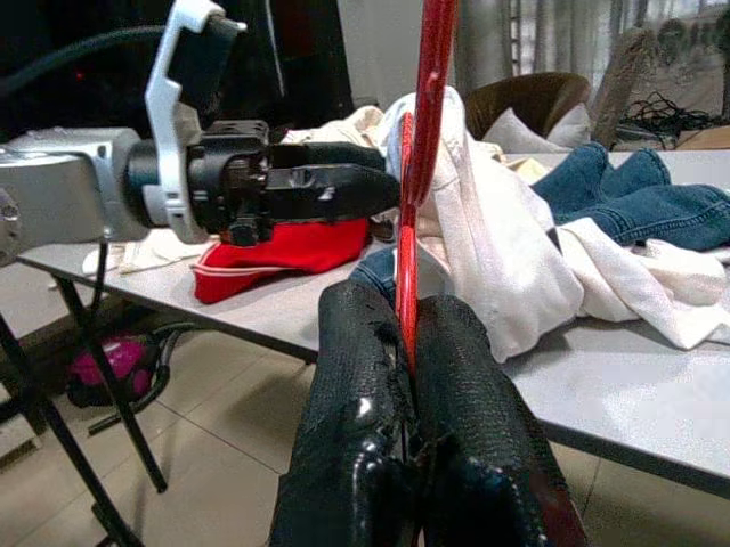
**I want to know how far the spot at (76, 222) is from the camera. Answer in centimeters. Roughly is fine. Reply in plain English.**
Close to 25cm.

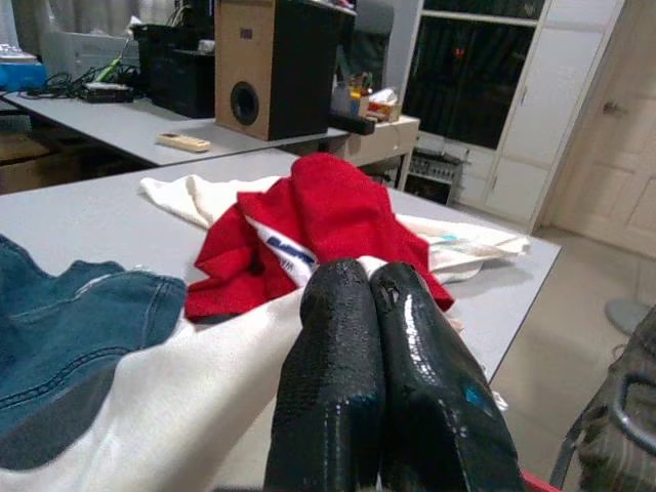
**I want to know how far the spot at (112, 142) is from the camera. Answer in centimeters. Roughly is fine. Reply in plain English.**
Close to 88cm.

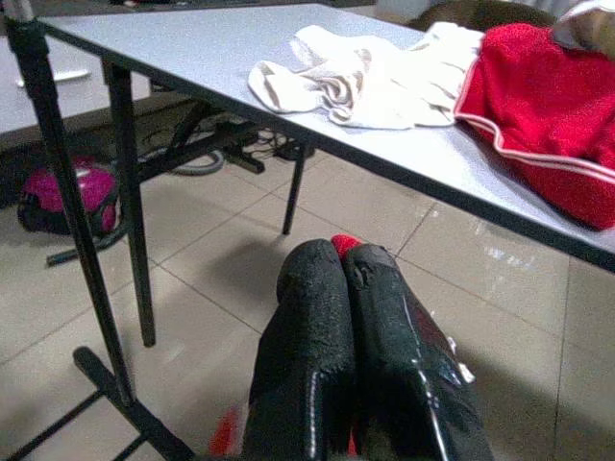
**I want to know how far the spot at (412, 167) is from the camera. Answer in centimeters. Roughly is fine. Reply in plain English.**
Close to 33cm.

